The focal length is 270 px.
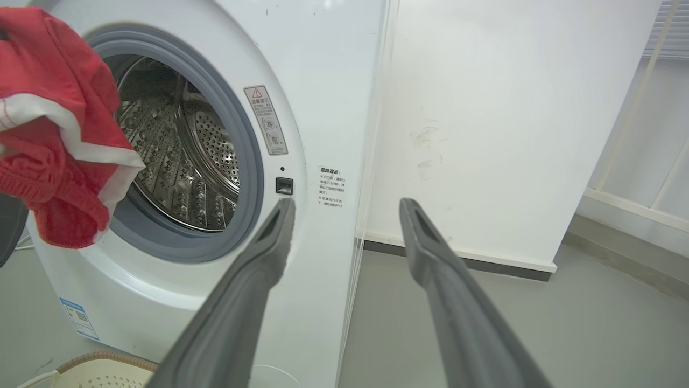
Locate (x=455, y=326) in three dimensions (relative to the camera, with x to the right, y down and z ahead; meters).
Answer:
(0.028, 0.034, 0.065)

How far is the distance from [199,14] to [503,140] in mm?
842

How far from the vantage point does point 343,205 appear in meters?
0.316

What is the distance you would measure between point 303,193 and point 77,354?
2.282 ft

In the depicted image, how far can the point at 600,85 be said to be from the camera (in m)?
0.713

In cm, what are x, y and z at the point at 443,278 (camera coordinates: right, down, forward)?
(2.9, 2.5, 7.6)

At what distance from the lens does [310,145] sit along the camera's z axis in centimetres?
29.5

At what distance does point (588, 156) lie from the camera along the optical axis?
78.5 cm

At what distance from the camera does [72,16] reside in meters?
0.309

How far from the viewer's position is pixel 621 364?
648 millimetres

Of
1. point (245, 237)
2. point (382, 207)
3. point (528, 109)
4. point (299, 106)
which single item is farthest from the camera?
point (382, 207)

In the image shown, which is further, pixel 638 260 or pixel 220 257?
pixel 638 260

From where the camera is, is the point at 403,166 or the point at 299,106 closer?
the point at 299,106

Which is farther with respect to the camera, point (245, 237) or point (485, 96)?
point (485, 96)

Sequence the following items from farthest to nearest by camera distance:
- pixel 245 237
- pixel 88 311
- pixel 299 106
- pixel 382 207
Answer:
pixel 382 207
pixel 88 311
pixel 245 237
pixel 299 106

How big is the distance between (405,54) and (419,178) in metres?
0.389

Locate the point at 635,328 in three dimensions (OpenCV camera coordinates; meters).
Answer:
(0.907, 0.423, 0.761)

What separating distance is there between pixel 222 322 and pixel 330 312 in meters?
0.356

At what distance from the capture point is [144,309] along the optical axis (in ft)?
1.557

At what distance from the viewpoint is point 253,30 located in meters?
0.261

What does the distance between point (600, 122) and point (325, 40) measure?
3.019ft

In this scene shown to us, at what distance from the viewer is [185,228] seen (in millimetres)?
505

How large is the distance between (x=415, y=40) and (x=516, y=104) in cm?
35.2
